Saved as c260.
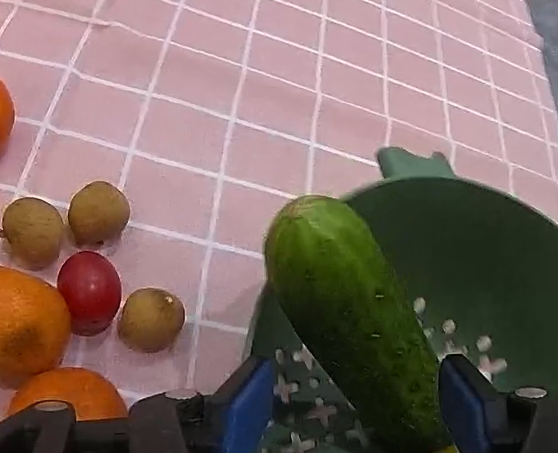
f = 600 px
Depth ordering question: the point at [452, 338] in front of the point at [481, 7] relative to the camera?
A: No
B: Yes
B
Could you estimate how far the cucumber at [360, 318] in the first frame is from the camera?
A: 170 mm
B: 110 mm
A
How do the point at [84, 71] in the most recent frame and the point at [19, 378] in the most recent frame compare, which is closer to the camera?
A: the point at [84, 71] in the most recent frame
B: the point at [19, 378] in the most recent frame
B
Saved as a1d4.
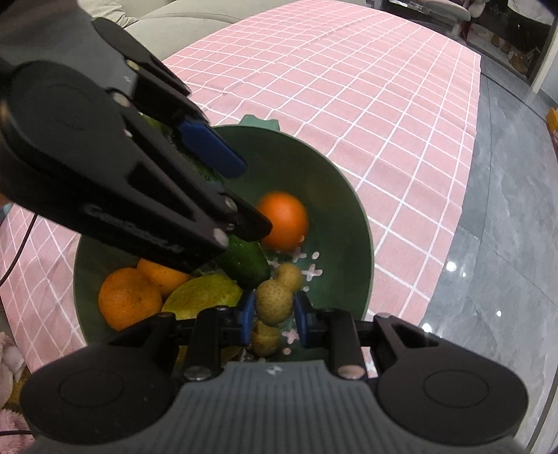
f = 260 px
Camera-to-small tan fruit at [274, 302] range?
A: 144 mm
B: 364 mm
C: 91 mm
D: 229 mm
A
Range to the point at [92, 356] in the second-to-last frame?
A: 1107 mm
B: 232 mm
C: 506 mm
B
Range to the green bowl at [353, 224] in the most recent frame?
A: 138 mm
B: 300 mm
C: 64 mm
A
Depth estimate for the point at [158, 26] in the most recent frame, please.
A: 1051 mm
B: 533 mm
B
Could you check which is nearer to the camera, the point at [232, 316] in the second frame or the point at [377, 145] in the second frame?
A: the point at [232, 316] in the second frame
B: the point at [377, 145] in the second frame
A
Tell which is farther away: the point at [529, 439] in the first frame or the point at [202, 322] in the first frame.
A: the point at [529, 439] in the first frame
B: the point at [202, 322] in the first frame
B
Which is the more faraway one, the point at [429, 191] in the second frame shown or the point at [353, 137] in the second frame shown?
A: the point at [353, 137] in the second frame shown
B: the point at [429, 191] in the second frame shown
A
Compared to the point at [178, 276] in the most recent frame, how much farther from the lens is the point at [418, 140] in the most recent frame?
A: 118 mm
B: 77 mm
B
